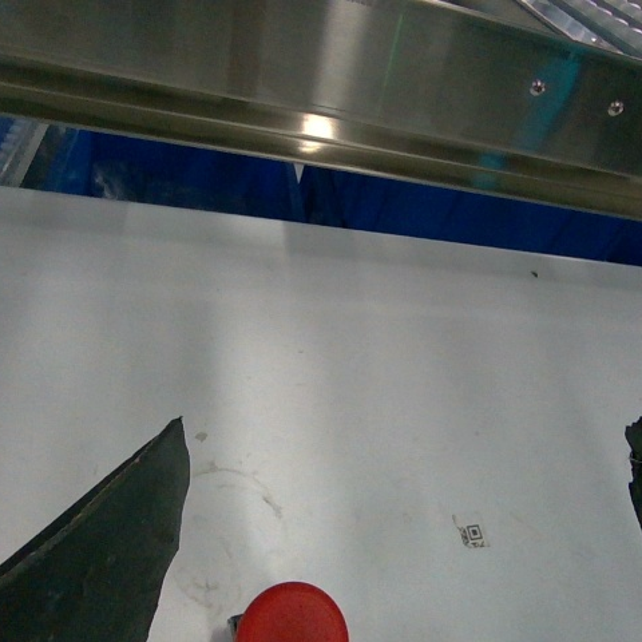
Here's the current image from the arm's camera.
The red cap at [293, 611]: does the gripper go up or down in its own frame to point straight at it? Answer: down
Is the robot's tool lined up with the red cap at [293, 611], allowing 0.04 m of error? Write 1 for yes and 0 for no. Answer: 0
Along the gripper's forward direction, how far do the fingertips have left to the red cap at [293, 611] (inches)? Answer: about 1.3 in
